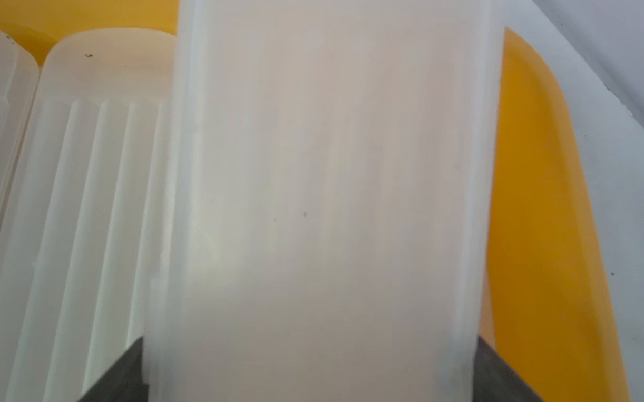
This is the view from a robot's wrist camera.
depth of the tray at pixel <541, 172>
Measure in mm.
177 mm.

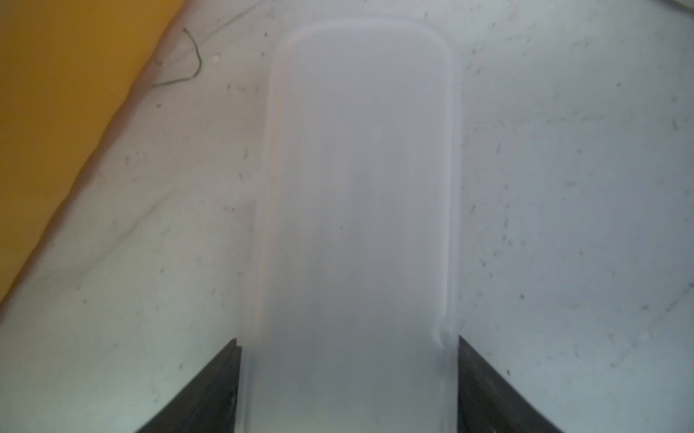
depth of the spot at <506, 324>
Measure in mm.
101 mm.

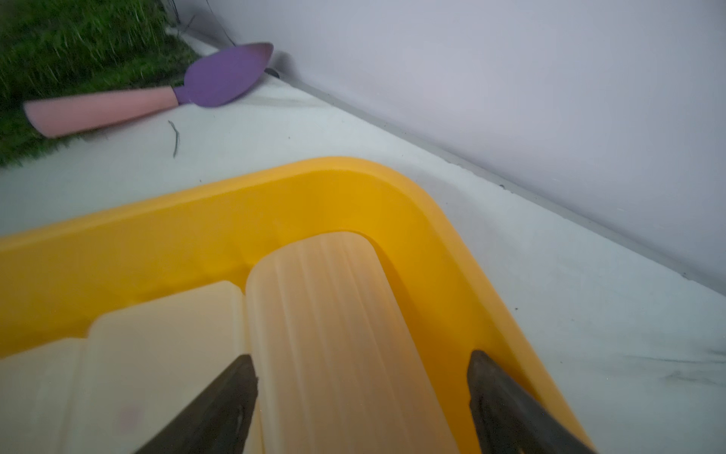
depth of the spot at <275, 127>
Measure in mm.
247 mm.

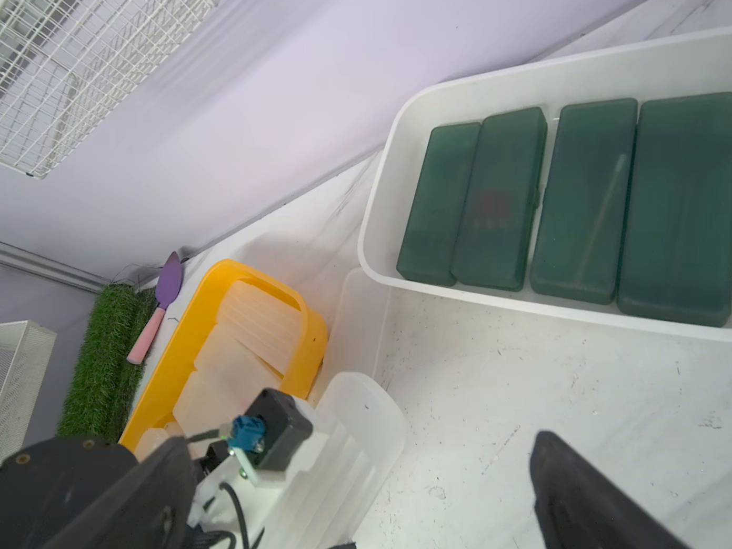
depth of the spot at <658, 449>
Measure in mm.
288 mm.

